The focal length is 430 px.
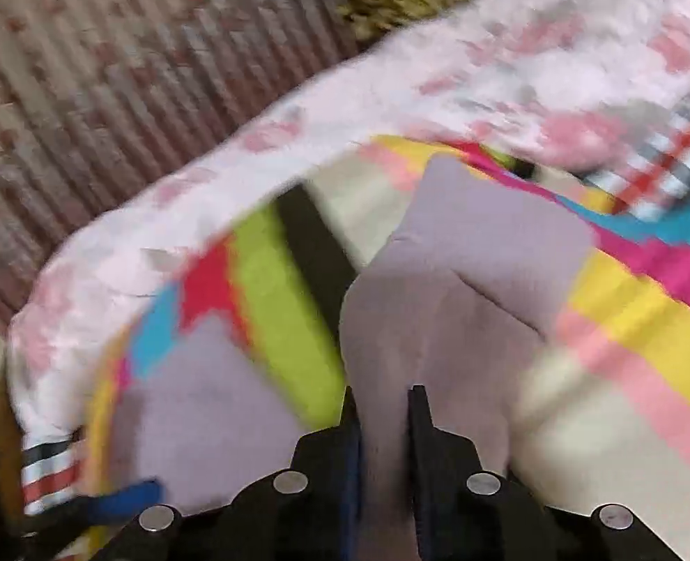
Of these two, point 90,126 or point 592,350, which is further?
point 90,126

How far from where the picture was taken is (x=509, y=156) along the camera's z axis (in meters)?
0.521

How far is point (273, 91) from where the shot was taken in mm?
1742

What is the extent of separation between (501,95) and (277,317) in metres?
0.585

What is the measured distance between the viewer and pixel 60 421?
0.598 meters

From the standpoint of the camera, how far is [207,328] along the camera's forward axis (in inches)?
12.56

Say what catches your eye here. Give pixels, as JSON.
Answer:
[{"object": "lilac pants", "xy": [448, 280]}, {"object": "pink floral quilt", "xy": [378, 113]}]

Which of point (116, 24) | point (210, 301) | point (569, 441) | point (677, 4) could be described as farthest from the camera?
point (116, 24)

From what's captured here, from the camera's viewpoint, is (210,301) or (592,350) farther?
(210,301)

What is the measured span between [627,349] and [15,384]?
940 mm

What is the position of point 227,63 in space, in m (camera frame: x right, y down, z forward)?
(-0.506, -0.908, 1.603)

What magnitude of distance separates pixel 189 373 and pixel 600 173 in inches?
23.13

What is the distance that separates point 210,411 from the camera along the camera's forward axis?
258mm

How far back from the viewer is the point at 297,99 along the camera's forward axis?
98.4 centimetres

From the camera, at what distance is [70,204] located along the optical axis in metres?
1.568

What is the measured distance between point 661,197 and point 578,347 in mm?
451

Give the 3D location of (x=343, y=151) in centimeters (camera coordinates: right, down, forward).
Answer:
(-0.4, -18.9, 61.6)

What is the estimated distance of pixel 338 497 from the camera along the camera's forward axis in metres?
0.075
